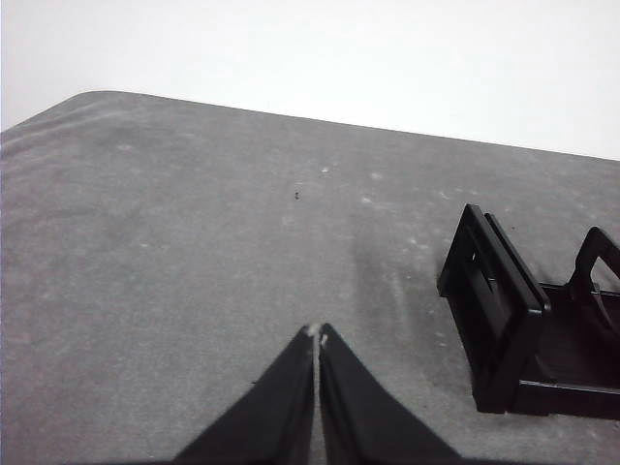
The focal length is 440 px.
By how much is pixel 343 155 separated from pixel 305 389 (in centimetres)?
52.5

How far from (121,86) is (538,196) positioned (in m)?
0.639

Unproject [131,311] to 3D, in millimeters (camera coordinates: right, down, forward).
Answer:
(-126, 53, 298)

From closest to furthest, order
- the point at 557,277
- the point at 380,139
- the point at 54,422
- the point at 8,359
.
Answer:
the point at 54,422, the point at 8,359, the point at 557,277, the point at 380,139

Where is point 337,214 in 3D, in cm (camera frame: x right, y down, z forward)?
(2.1, -1.9, 45.5)

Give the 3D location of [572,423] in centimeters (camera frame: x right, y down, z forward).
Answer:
(15.3, 11.5, 26.5)

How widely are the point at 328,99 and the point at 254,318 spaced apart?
48.4 cm

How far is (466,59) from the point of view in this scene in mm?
662

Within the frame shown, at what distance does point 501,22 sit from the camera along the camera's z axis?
2.080 feet

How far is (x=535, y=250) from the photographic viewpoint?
44.4 cm

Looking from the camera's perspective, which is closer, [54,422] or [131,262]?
[54,422]

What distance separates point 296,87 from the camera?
2.281ft

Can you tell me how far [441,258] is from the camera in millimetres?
408

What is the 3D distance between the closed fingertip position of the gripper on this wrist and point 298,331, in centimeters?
18.2

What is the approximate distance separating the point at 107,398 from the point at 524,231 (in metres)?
0.423

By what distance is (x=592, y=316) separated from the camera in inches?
13.16

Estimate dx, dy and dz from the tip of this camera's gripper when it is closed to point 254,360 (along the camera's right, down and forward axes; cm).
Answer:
(-4.0, 5.0, 15.2)

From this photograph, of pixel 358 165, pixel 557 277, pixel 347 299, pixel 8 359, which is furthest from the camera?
pixel 358 165

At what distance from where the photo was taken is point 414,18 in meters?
0.635

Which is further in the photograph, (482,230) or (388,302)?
(388,302)

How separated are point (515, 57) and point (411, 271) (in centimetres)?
45.7

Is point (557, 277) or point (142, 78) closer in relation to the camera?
point (557, 277)

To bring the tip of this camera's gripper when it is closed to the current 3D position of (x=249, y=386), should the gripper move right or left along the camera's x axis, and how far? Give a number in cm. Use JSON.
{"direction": "left", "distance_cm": 4.1}

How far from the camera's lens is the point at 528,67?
664mm

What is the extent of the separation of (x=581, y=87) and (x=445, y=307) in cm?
53.0

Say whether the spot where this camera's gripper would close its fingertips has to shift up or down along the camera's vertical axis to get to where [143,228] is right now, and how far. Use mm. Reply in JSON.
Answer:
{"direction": "up", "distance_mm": 34}

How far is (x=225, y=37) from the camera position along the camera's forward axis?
0.661 metres
